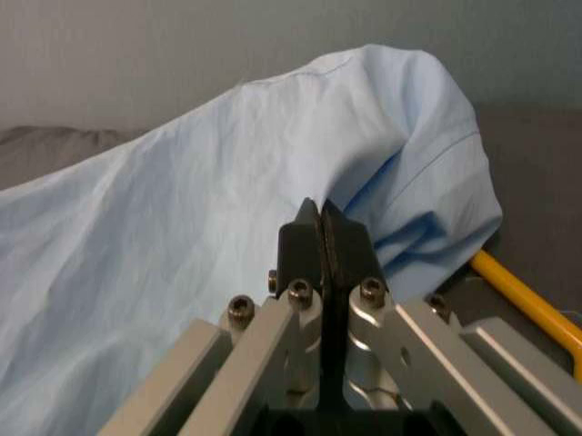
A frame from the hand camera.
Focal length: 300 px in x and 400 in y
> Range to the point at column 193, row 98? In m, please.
0.501 m.
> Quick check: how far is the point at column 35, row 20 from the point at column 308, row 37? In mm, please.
528 mm.
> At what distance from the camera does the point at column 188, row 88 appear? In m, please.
0.494 m.
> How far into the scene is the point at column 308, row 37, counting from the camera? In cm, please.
38.4 cm.
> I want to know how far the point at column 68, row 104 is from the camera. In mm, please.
634 mm.
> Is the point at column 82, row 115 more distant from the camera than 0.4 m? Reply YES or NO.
YES.
